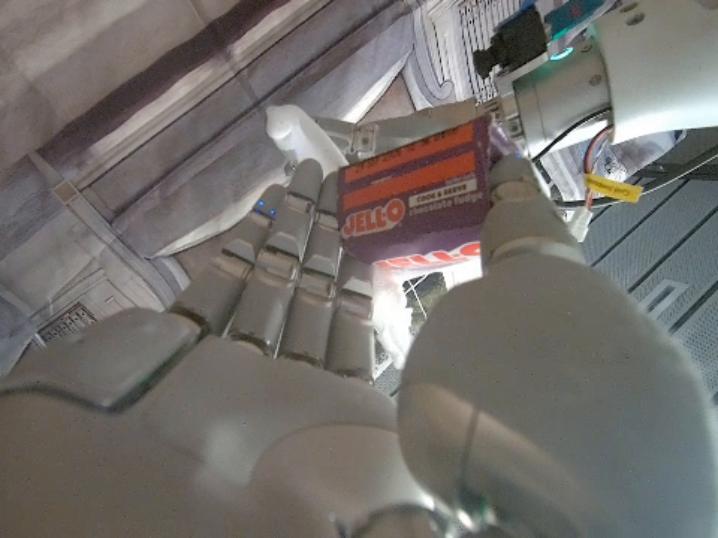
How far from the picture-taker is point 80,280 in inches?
19.05

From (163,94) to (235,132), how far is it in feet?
0.359

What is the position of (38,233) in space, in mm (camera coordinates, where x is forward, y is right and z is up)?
(448, -477, 49)

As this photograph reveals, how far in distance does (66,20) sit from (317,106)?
348 millimetres

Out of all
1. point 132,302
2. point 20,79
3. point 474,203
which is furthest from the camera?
point 132,302

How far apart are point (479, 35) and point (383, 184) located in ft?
2.271

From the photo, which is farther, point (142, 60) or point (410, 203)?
point (142, 60)

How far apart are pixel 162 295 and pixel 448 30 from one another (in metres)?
0.670

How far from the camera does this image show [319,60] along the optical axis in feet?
1.775

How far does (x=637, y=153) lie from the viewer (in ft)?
3.052

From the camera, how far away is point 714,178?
169.8cm

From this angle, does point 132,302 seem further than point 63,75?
Yes

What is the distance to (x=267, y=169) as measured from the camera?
0.548 metres

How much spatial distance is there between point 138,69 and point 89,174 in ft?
0.514

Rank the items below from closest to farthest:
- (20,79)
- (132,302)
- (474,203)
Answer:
(474,203)
(20,79)
(132,302)

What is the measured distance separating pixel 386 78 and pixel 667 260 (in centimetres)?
157.9

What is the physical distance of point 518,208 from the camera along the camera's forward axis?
10.1 centimetres

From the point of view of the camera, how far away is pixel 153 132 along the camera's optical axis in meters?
0.477

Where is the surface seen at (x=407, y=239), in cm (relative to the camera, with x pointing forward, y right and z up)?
(12.0, 1.7, 0.9)

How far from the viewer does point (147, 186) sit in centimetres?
49.1

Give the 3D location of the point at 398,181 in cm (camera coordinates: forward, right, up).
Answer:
(12.5, 1.4, 2.9)

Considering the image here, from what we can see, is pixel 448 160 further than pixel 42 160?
No

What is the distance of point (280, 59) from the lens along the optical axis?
0.522m
